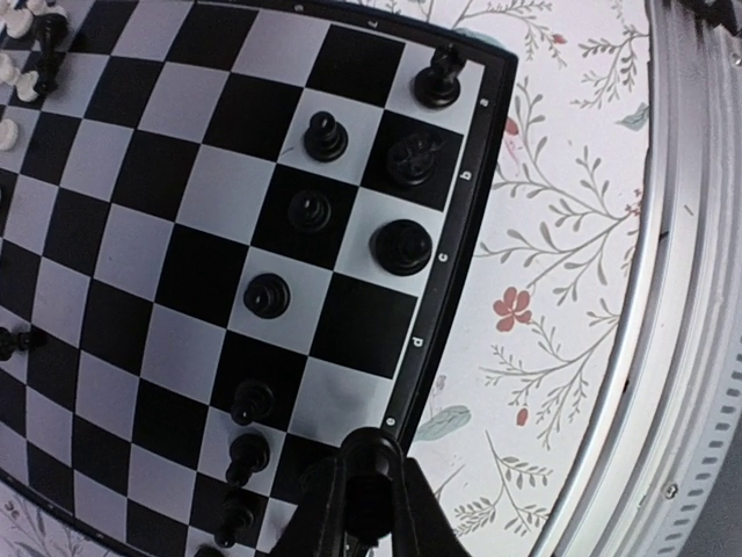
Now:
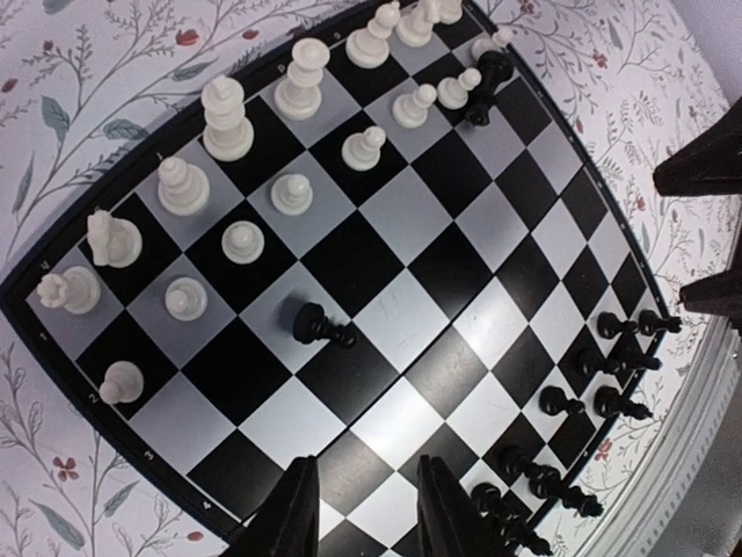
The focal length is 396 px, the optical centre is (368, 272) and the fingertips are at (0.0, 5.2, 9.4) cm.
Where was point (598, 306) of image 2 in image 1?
[294, 127]
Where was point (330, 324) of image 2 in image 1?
[12, 337]
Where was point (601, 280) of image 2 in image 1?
[283, 93]
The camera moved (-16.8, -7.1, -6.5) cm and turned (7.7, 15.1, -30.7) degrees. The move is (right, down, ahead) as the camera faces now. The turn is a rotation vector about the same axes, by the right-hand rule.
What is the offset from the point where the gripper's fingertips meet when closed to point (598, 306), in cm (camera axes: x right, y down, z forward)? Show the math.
In image 1: (294, 127)
Lens distortion: too large to triangulate
Depth by eye ≈ 20.1 cm
Right of the camera ≈ 13.3 cm
Down from the camera ≈ 2.0 cm
Offset = (right, down, depth) - fingertips = (13.3, 2.0, 20.1) - (0.0, 5.2, 9.4) = (13.3, -3.2, 10.7) cm
If I closed now, would that point be between the fingertips? no
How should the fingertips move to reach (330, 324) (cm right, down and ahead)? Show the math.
In image 1: (12, 337)
Lens distortion: too large to triangulate
Depth by eye ≈ 14.5 cm
Right of the camera = (x - centre x) * depth / focal length = (330 - 368) * 14.5 / 396 = -1.4 cm
Down from the camera = (y - centre y) * depth / focal length = (324 - 272) * 14.5 / 396 = 1.9 cm
Offset = (right, down, depth) - fingertips = (-1.4, 1.9, 14.5) - (0.0, 5.2, 9.4) = (-1.4, -3.3, 5.1) cm
If I closed now, would that point be between the fingertips? no
